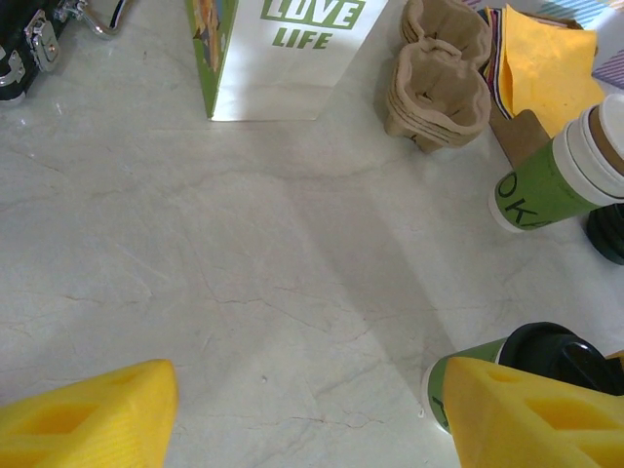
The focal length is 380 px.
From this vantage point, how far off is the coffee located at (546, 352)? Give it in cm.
22.9
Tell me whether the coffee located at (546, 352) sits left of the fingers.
no
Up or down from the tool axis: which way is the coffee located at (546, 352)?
down
